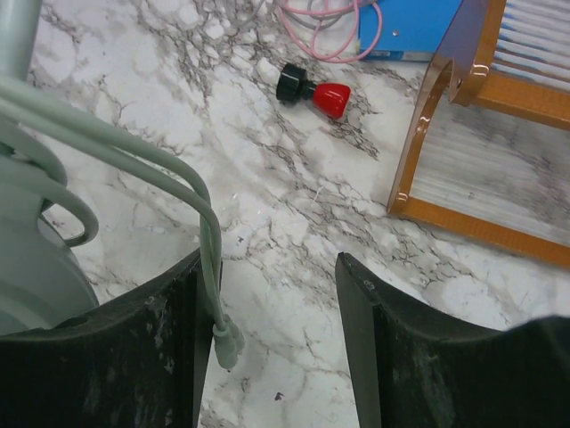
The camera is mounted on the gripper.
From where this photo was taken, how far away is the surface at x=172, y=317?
about 3.7 inches

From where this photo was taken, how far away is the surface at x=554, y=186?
about 14.3 inches

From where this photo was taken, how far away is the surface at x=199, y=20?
about 17.2 inches

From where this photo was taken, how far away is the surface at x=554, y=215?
about 14.0 inches

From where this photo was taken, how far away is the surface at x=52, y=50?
about 17.1 inches

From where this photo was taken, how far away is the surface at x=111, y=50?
about 16.9 inches

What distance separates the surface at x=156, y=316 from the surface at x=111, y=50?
about 17.9 inches

